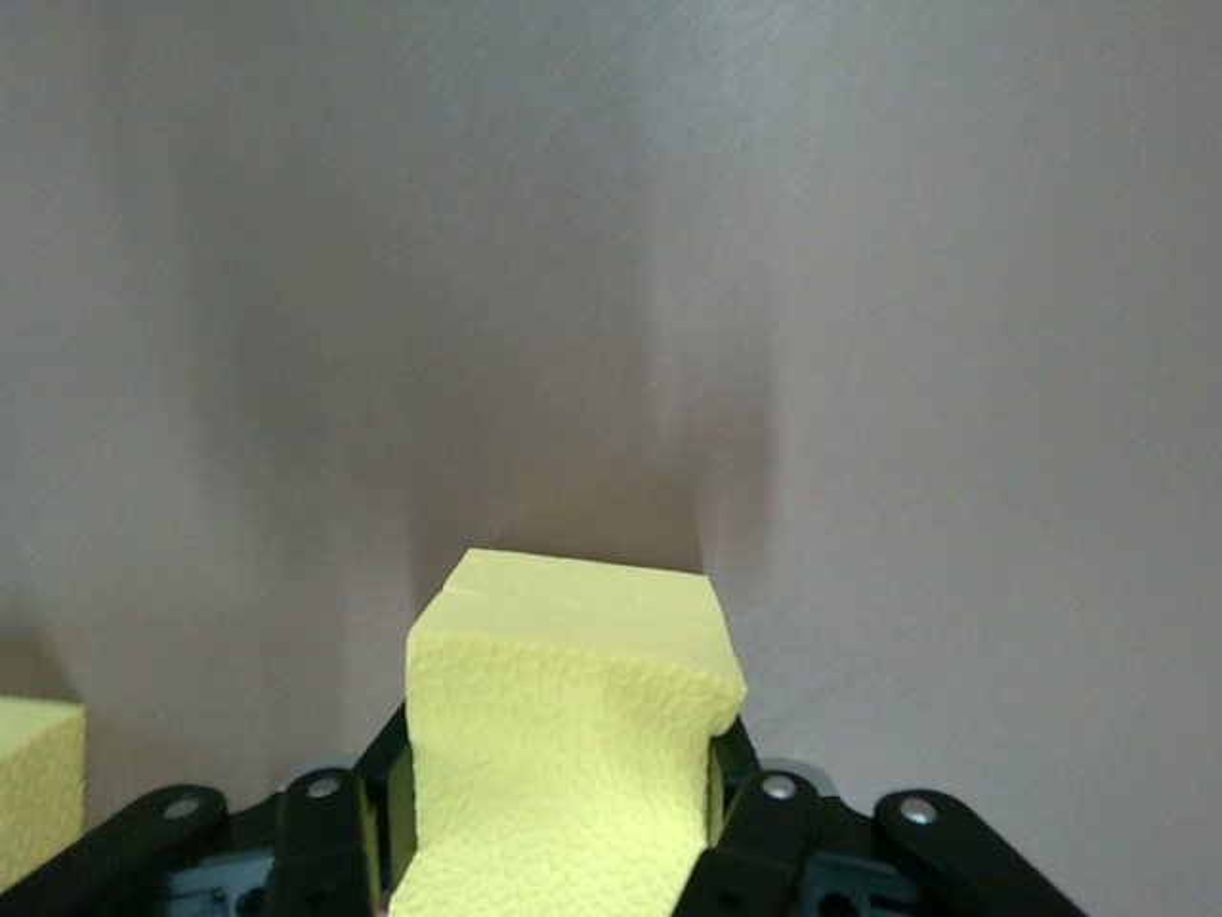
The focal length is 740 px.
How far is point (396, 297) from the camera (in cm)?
18.3
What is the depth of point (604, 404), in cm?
18.6
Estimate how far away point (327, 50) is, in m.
0.176
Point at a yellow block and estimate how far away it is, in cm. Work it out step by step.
Position in the image: (575, 686)
Endpoints: (410, 731), (707, 749)
Apparent span = √((707 - 410)² + (749 - 731)²) = 298 px
Physical span ≈ 5.4 cm
Distance = focal length · physical span / apparent span = 740 · 5.4 / 298 = 13.4 cm
